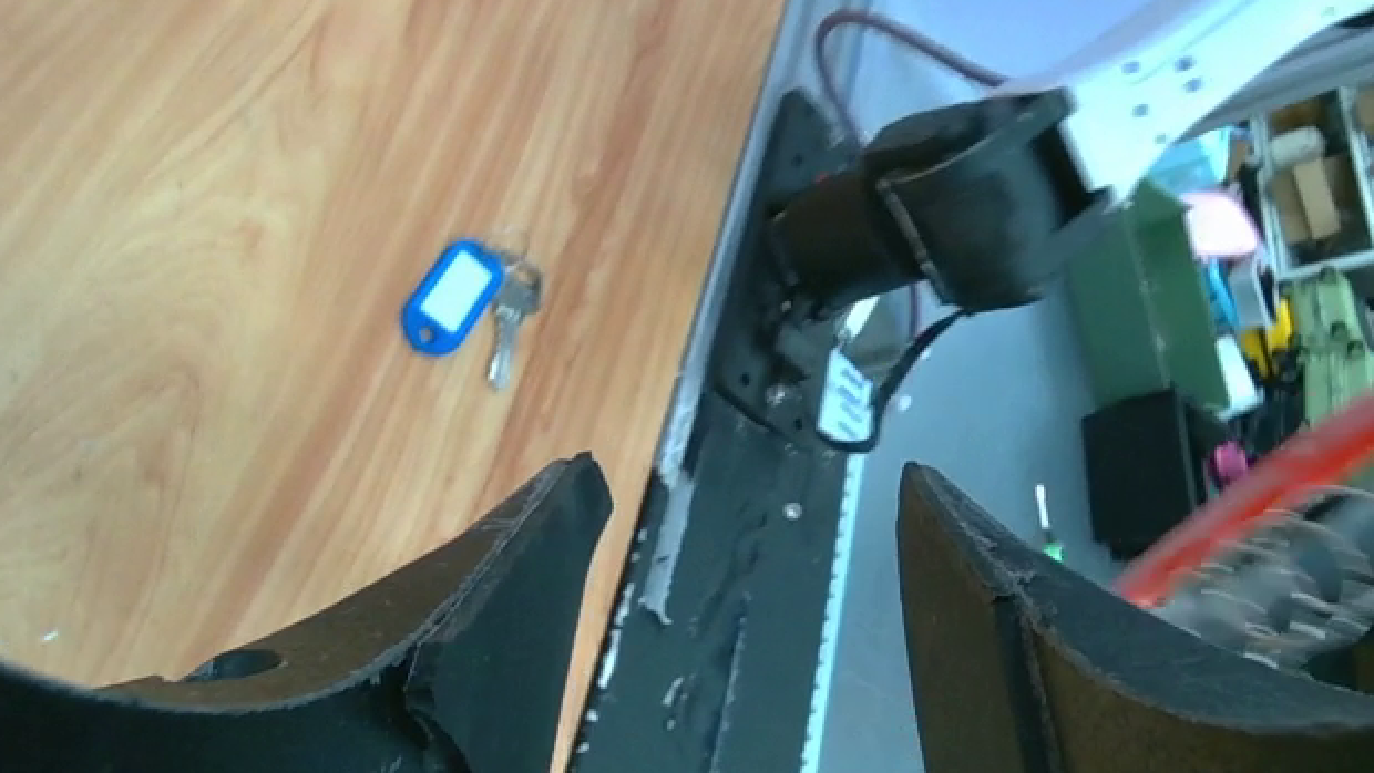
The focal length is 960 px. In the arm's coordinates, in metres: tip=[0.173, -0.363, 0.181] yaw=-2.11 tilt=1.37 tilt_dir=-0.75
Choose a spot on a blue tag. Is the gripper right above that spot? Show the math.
Blue tag: pixel (446, 304)
Spot straight below the gripper: (267, 598)
Gap right in the image ≈ 0.039 m
Gap up in the image ≈ 0.103 m
Image right, in the arm's axes = (cos(yaw), sin(yaw)) = (cos(-2.11), sin(-2.11)) = (-0.513, -0.858)
Image up, in the arm's axes = (-sin(yaw), cos(yaw)) = (0.858, -0.513)
Move = gap right · image right + gap up · image up = 0.039 · (-0.513, -0.858) + 0.103 · (0.858, -0.513) = (0.068, -0.086) m
Target = tip + move = (0.173, -0.363) + (0.068, -0.086) = (0.241, -0.449) m
Distance to move = √(0.068² + (-0.086)²) = 0.110 m
Lined up (within 0.02 m)? 0.110 ≥ 0.02, so no
